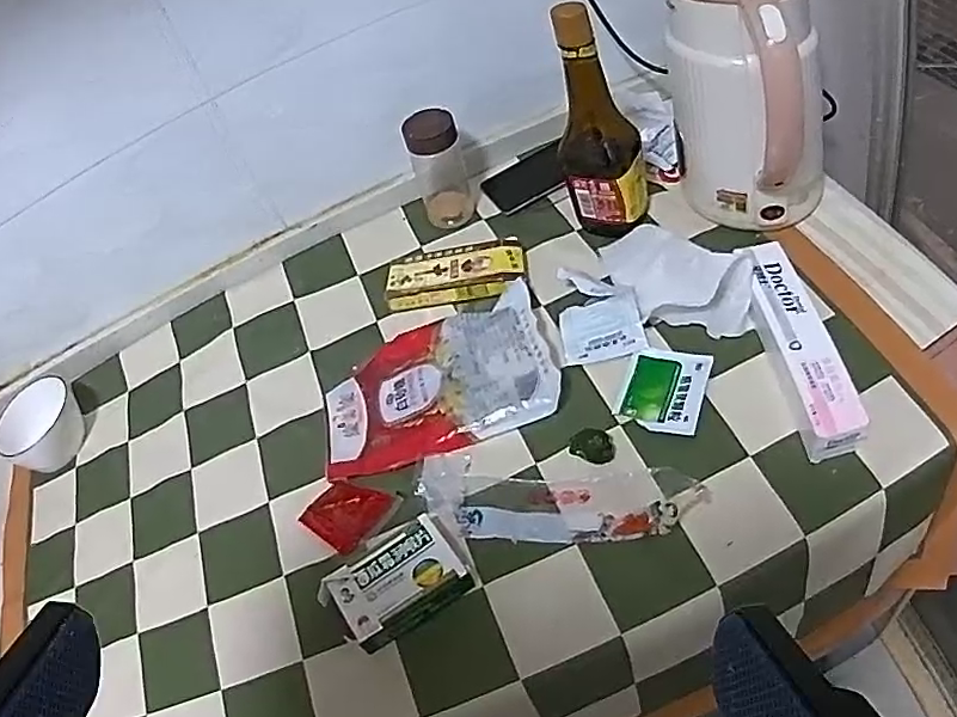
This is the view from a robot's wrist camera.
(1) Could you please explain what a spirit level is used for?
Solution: A spirit level is used to check whether a surface is perfectly horizontal or vertical.
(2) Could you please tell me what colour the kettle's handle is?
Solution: The kettle's handle is pink.
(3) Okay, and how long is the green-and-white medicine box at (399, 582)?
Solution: approx. 10.8 centimeters
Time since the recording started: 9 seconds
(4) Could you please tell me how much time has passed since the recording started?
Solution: 9 seconds
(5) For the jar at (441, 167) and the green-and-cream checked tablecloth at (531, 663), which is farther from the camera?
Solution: the jar
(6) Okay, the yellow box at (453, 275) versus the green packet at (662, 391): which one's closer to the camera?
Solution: the green packet
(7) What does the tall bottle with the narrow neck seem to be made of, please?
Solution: It seems to be made of glass.
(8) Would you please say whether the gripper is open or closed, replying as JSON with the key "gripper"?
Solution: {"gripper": "open"}
